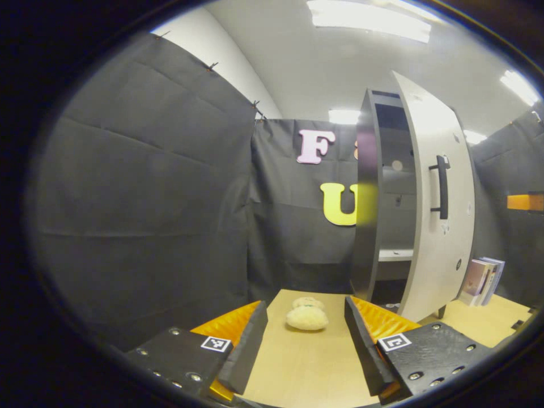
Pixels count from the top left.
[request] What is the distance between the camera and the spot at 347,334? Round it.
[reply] From where the picture was taken, the spot at 347,334 is about 46 centimeters away.
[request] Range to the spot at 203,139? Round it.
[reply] The camera is separated from the spot at 203,139 by 92 centimeters.
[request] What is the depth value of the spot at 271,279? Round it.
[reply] The camera sees the spot at 271,279 at a depth of 120 centimeters.
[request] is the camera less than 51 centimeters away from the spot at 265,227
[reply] no
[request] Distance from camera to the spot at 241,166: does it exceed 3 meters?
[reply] no
